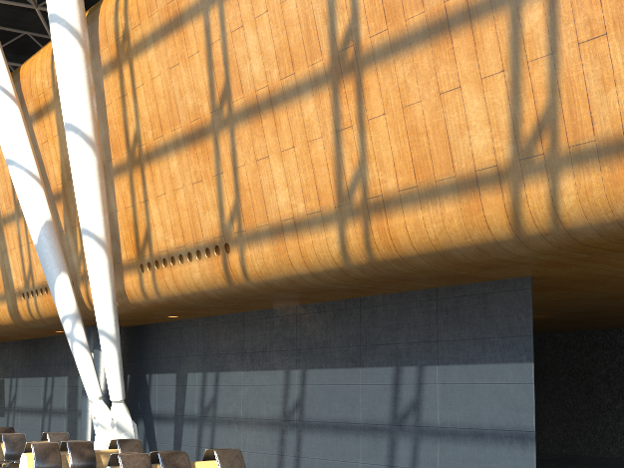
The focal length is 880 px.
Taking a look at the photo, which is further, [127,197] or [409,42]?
[127,197]

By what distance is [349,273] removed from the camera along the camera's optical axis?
11.0m

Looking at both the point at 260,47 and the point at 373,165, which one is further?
the point at 260,47

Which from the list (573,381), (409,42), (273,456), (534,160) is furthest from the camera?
(573,381)

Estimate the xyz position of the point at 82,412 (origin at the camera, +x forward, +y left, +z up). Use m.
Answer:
(19.05, 4.97, -3.87)

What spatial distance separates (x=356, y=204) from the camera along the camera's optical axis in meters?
10.4

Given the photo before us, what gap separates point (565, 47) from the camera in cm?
789

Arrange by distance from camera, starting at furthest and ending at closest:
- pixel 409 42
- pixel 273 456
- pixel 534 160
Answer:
pixel 273 456 → pixel 409 42 → pixel 534 160

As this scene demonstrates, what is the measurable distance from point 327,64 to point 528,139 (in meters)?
3.03

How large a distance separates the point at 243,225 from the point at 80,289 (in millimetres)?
5909

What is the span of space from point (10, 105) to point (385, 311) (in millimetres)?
8821

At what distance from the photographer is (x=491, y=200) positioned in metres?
8.76

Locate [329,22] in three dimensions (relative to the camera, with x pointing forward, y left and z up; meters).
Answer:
(10.33, -0.21, 2.43)

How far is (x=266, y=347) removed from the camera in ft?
49.2

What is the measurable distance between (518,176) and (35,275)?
42.1 ft

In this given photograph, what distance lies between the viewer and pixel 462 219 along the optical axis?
9116 mm

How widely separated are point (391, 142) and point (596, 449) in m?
14.8

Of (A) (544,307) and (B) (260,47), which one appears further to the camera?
(A) (544,307)

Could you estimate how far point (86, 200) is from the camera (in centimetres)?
1480

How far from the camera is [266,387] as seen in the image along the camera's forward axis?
14861 mm

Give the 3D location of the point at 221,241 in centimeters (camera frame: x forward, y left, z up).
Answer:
(1279, 130, -12)

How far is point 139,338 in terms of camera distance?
1890 cm

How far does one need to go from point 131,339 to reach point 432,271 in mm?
10528
